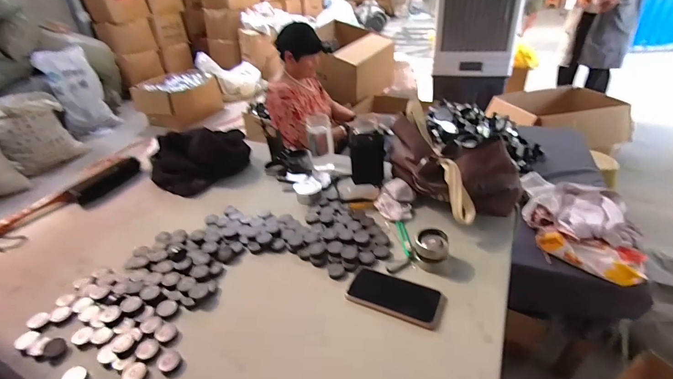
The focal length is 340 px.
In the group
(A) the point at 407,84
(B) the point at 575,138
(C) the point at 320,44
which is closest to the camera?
(B) the point at 575,138

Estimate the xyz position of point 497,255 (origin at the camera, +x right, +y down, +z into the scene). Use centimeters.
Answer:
(31.9, 13.1, 67.2)

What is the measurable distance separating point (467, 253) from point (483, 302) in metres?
0.12

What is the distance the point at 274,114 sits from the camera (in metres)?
1.55

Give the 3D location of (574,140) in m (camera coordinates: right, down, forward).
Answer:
(0.896, -0.184, 1.272)

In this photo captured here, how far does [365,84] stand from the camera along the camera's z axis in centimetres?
231.0

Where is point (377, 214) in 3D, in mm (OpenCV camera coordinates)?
(98, 59, 812)

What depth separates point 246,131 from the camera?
2.43 metres

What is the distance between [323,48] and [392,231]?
1.04m

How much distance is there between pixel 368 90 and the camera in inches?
93.49

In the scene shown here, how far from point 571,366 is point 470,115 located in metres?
0.92

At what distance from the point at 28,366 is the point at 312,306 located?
46.8 cm

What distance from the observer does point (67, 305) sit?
65.6 centimetres

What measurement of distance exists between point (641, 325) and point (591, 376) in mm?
295

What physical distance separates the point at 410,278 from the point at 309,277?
19.7cm

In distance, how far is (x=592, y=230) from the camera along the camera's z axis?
0.86m

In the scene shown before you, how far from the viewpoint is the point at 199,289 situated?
657 mm

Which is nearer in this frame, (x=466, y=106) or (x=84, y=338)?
(x=84, y=338)

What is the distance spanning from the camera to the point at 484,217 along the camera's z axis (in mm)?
761

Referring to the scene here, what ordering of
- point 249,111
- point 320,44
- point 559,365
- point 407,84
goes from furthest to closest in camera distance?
point 407,84, point 249,111, point 320,44, point 559,365

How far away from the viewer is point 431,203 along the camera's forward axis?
85.1cm

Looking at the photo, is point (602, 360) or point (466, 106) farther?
point (466, 106)

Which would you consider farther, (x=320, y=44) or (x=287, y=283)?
(x=320, y=44)
